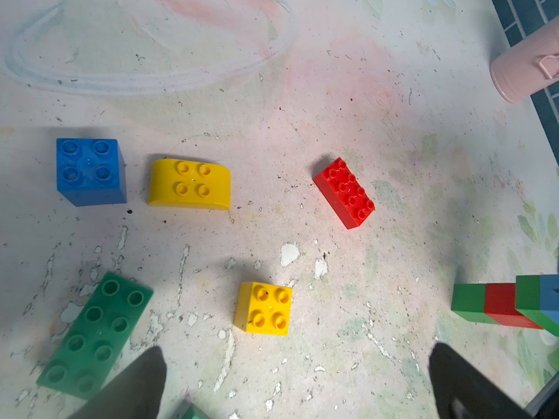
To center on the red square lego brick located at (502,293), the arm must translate right.
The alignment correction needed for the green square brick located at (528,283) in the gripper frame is 220 mm right and 97 mm down.
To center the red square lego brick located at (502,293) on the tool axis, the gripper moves 213 mm right and 122 mm down.
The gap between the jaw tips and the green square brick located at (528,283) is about 274 mm.
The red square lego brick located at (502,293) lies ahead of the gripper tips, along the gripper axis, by 144 mm.
